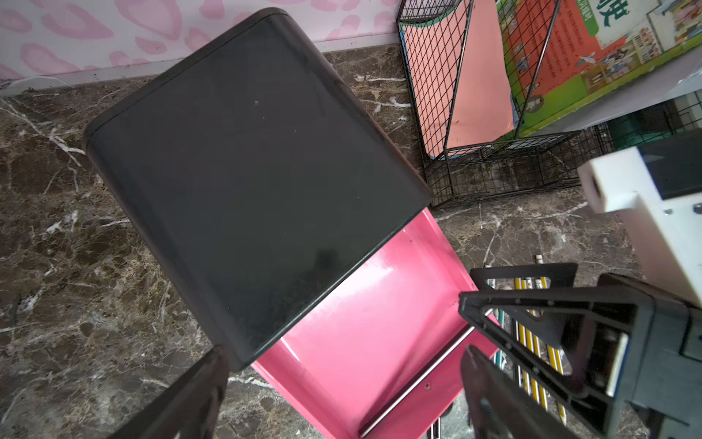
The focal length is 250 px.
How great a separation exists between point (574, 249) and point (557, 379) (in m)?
0.349

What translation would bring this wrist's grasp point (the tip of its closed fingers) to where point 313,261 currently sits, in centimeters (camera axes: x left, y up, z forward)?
(2.0, 2.4, 7.1)

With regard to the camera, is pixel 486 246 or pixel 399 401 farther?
pixel 486 246

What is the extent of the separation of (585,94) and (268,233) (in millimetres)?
373

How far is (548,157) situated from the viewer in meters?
0.396

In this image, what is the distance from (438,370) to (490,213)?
242 millimetres

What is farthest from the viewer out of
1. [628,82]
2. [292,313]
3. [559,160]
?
[559,160]

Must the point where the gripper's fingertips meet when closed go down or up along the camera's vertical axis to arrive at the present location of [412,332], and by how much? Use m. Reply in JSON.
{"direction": "down", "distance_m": 0.052}

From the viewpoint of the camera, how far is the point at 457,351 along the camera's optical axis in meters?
0.238

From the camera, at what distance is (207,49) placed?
185 mm

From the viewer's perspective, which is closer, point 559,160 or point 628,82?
point 628,82

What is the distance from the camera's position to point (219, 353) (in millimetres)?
84

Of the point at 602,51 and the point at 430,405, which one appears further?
the point at 602,51

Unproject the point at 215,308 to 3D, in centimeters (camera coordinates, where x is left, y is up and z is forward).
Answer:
(8.2, -5.4, 15.8)

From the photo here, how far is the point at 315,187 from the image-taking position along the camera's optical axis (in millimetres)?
175

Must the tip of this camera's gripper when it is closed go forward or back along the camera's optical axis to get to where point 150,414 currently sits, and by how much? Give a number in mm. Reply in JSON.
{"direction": "back", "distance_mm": 35}

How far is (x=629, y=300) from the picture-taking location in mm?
114

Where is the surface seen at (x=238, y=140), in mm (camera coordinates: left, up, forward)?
(75, 53, 177)

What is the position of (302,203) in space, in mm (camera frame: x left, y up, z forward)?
(28, 11, 172)

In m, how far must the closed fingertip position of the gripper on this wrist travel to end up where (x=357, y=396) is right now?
0.173

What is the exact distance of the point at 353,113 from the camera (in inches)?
7.36

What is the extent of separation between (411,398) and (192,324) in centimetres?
28.3

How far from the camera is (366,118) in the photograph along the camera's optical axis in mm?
190

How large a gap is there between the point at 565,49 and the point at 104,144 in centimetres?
46.7

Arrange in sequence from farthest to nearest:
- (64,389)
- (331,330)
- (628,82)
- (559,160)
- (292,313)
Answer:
1. (559,160)
2. (64,389)
3. (628,82)
4. (331,330)
5. (292,313)

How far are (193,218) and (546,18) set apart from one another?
0.444 meters

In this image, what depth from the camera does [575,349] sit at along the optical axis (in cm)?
12.4
